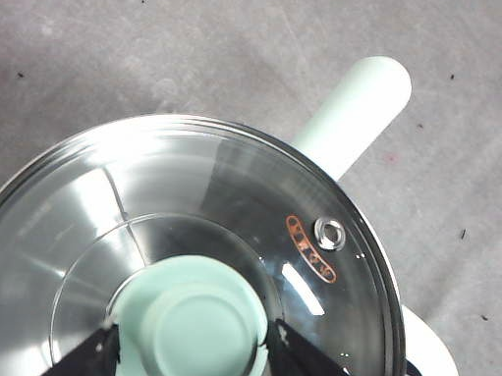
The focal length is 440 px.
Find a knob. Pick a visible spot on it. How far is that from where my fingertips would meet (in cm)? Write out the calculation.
Where the fingertips would meet: pixel (198, 335), depth ≈ 12.3 cm
Knob: pixel (194, 337), depth ≈ 10.5 cm
Forward = object depth − fingertip depth = 10.5 − 12.3 = -1.8 cm
Right of the fingertips ≈ -0.1 cm
Down from the fingertips ≈ -0.4 cm
Straight-line distance = √(forward² + right² + down²) = √((-1.8)² + (-0.1)² + (-0.4)²) = 1.8 cm
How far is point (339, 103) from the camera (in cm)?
20.8
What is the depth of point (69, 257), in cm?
17.6
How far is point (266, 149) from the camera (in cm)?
16.6
